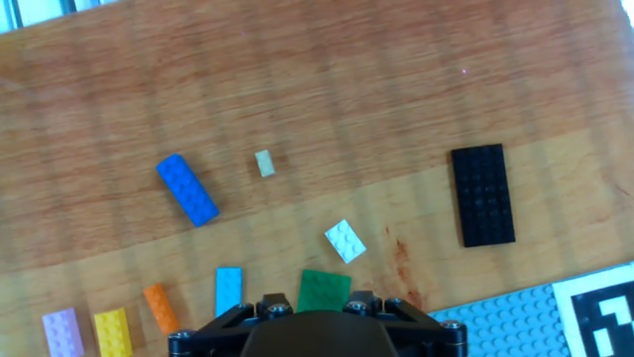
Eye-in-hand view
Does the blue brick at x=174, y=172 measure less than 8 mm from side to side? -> No.
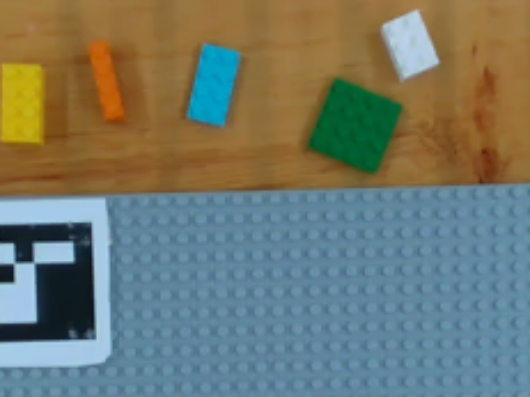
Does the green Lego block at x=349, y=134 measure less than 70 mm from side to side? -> Yes.
